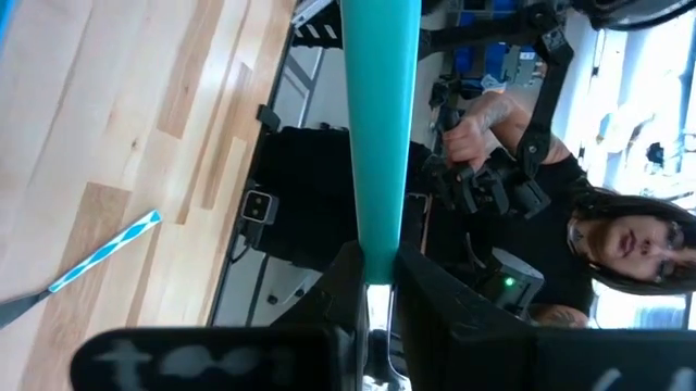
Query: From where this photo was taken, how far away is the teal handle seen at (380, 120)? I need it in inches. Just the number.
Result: 2.8
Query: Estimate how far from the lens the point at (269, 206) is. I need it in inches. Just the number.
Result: 21.0
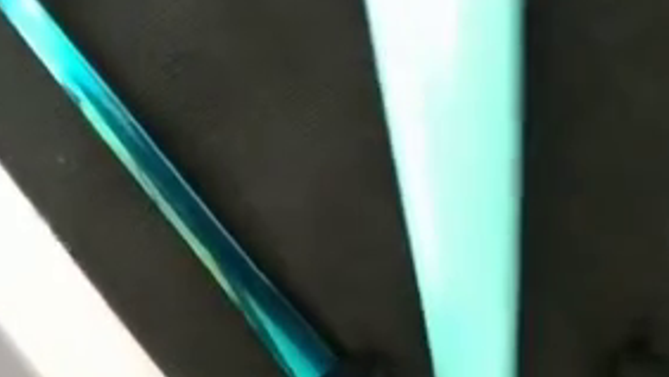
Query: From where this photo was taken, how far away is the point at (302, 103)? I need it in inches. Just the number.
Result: 3.8
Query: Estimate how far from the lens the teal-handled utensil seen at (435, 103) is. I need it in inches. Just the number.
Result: 3.1
